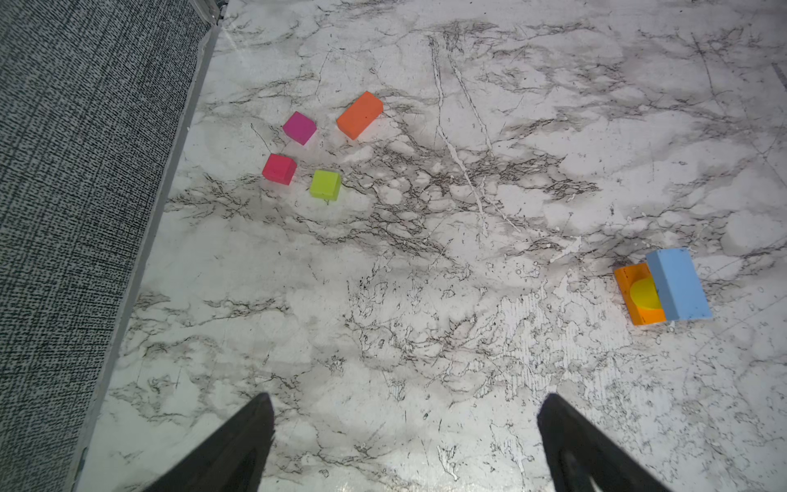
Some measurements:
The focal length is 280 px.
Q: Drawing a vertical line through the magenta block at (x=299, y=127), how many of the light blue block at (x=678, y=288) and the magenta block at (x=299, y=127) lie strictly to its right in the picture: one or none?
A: One.
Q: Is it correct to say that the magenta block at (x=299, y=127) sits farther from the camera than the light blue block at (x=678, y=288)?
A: Yes.
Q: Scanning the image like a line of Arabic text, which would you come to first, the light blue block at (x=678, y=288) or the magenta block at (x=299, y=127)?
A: The light blue block.
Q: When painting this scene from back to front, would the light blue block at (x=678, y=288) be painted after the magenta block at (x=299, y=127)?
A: Yes.
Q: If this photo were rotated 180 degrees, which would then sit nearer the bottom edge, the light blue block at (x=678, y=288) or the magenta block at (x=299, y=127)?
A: The magenta block.
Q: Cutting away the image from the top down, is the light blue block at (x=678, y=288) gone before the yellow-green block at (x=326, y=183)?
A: No.
